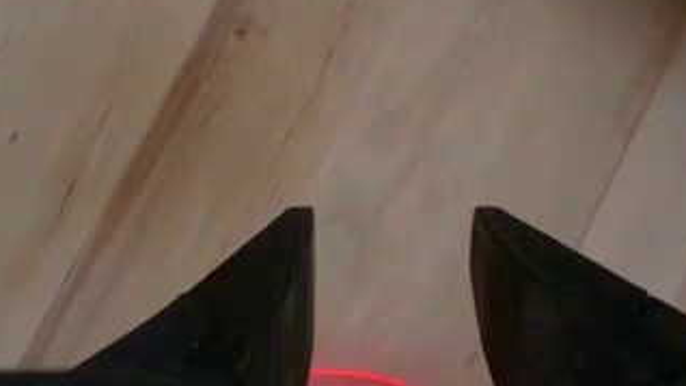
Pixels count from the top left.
### How far from the camera would you say the point at column 117, row 139 is? Roughly is fine. Reply in plain English.
Estimated at 17 cm.

### Who's closer to the camera, the point at column 26, row 119 or the point at column 389, row 52? Reply in plain English.
That's the point at column 26, row 119.

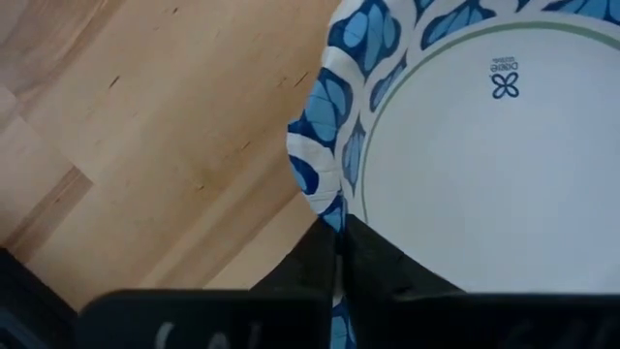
### How far from the camera would you say the point at column 511, row 40 is? Roughly is fine. Reply in plain English.
Estimated at 11 cm.

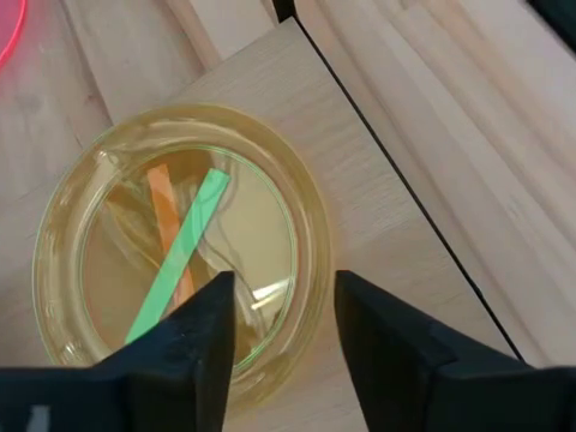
### How far from the camera would you say the point at column 264, row 262 is? Roughly is fine. Reply in plain English.
Estimated at 18 cm.

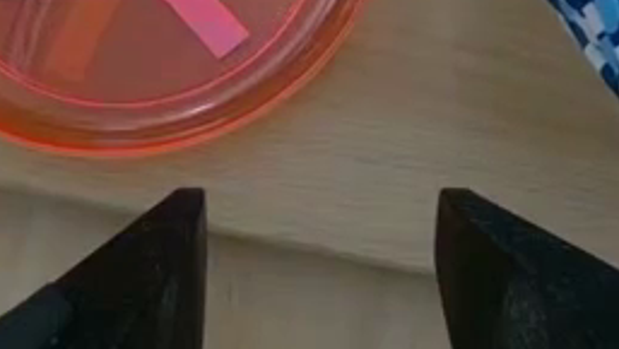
### How far from the camera would you say the point at column 230, row 241 is? Roughly is fine. Reply in plain English.
Estimated at 26 cm.

